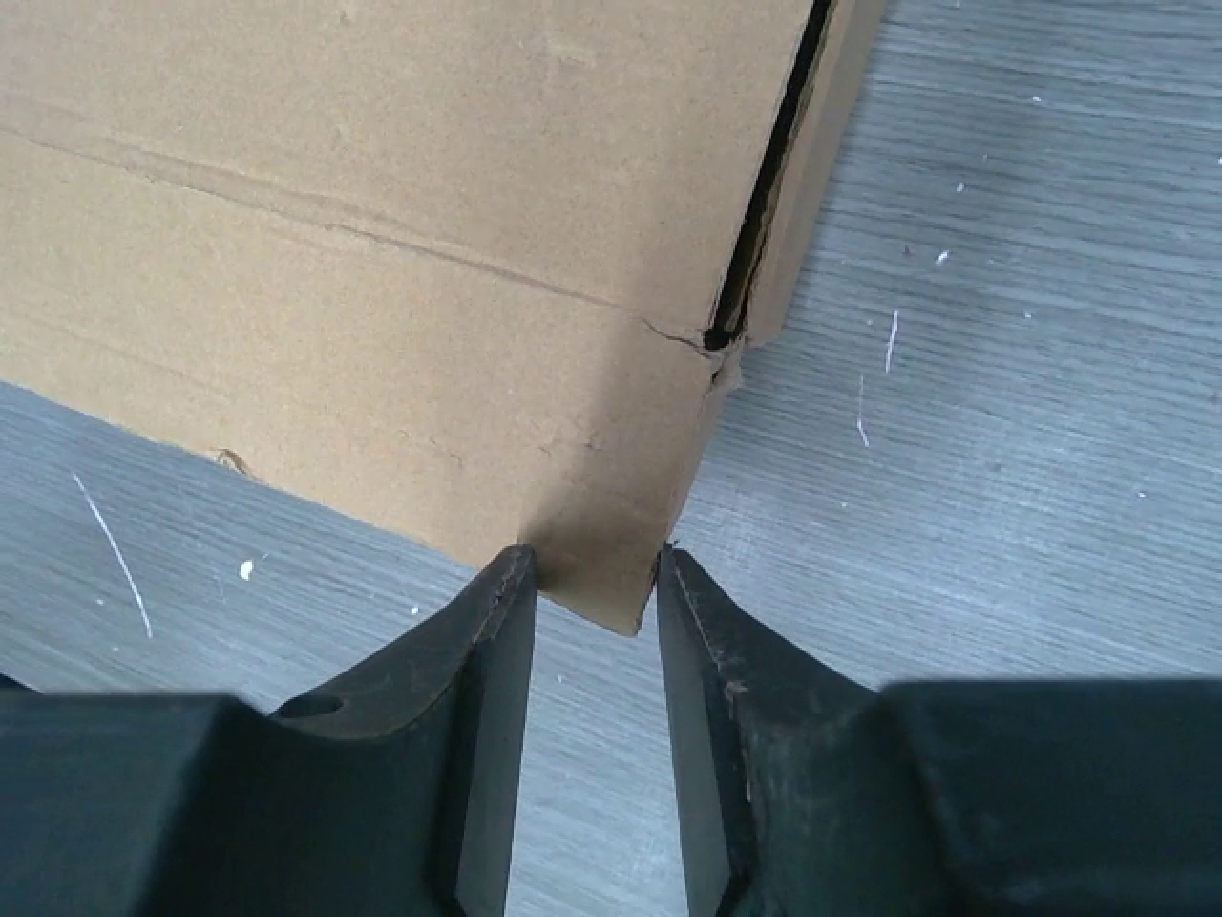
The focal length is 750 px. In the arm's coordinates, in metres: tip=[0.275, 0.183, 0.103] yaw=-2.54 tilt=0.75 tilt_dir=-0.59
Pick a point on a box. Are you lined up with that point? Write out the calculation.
Box: pixel (440, 266)
Going straight down, the gripper lands at: (589, 557)
Gap right in the image ≈ -0.028 m
Gap up in the image ≈ 0.056 m
Image right, in the arm's axes = (cos(yaw), sin(yaw)) = (cos(-2.54), sin(-2.54)) = (-0.824, -0.566)
Image up, in the arm's axes = (-sin(yaw), cos(yaw)) = (0.566, -0.824)
Move = gap right · image right + gap up · image up = -0.028 · (-0.824, -0.566) + 0.056 · (0.566, -0.824) = (0.055, -0.030) m
Target = tip + move = (0.275, 0.183) + (0.055, -0.030) = (0.330, 0.153) m
Length of the move = √(0.055² + (-0.030)²) = 0.063 m
Lined up (within 0.02 m)? 0.063 ≥ 0.02, so no
